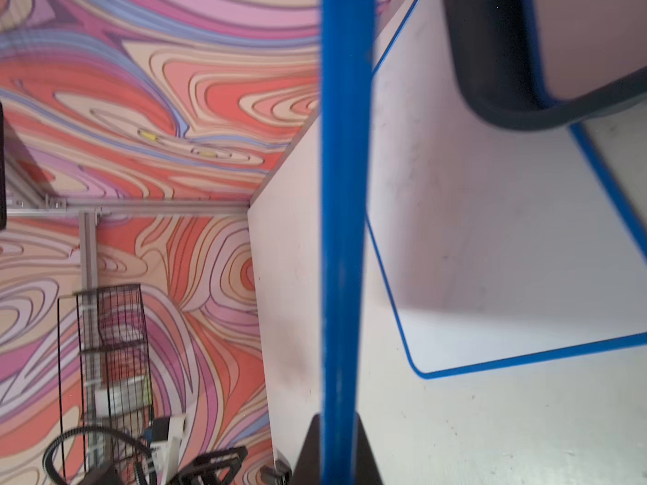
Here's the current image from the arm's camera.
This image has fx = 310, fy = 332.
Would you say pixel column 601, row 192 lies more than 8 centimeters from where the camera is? Yes.
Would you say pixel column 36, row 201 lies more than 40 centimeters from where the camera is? Yes.
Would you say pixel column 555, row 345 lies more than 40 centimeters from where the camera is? No.
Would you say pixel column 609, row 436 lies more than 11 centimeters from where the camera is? Yes.
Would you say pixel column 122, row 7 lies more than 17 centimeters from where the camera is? Yes.
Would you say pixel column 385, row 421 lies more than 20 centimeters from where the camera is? Yes.
